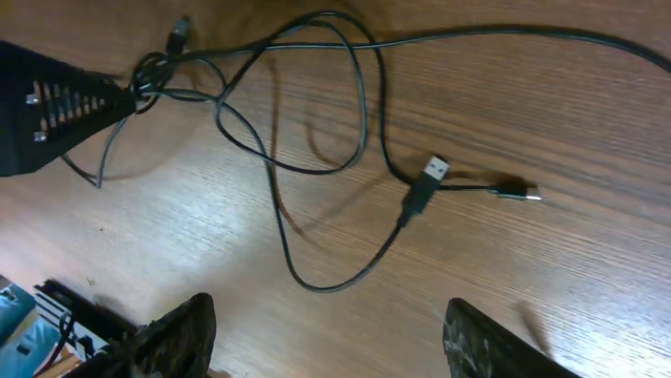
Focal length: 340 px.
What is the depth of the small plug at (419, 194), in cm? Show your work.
Actual span ≈ 5.4 cm
Opposite edges: (398, 224), (443, 161)
Span in pixels = √((443 - 398)² + (224 - 161)²) = 77 px
Depth = focal length × actual span / span in pixels = 340 × 5.4 / 77 = 23.8 cm
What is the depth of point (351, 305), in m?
0.282
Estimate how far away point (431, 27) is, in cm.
20.5
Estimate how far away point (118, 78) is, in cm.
33.5
